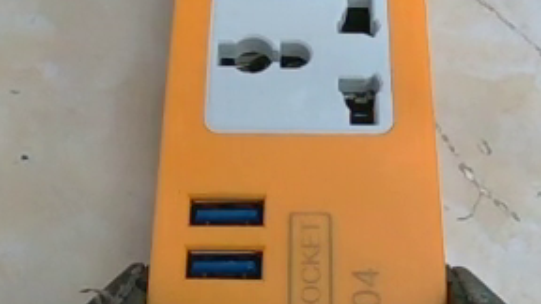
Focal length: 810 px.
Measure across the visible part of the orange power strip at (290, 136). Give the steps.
True size ~ 4.7 cm
Opposite edges: (164, 136), (432, 136)
Size in the image = 432 - 164 = 268 px
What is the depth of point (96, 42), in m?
0.19
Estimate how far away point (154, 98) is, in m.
0.18
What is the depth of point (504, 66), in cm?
19.3
